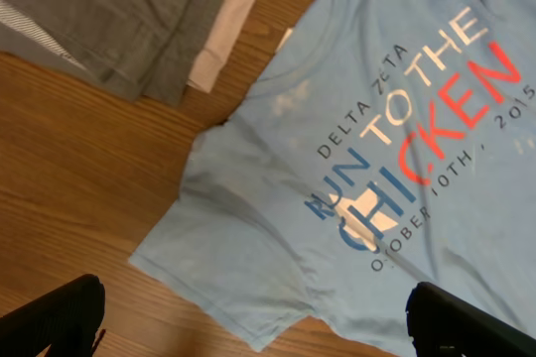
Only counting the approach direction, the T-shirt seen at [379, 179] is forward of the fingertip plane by 0.255 metres.
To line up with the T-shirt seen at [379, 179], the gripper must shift right.
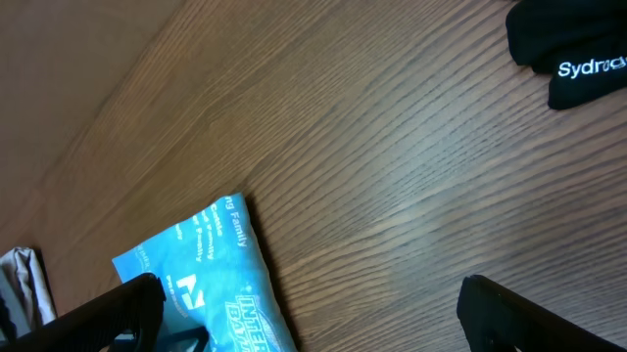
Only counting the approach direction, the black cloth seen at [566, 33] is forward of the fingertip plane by 0.155 metres.
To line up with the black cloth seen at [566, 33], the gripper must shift right.
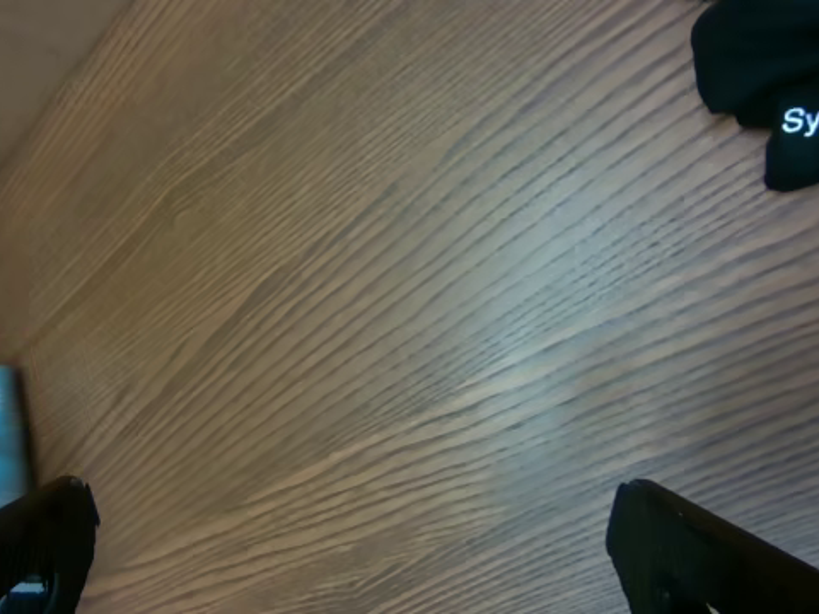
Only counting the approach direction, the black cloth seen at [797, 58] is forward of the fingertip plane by 0.155 metres.
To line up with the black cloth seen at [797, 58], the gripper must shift right.
